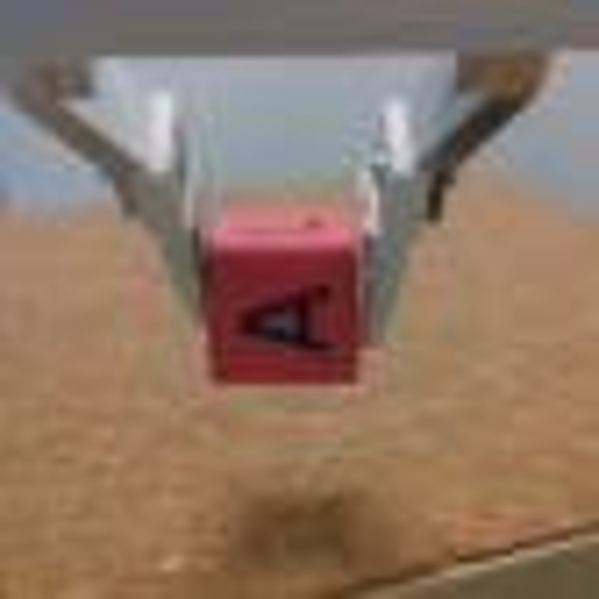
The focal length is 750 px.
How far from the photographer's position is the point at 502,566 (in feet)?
0.633

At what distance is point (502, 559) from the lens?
193 mm

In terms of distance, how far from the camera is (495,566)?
192 millimetres

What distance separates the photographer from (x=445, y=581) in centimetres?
18.7
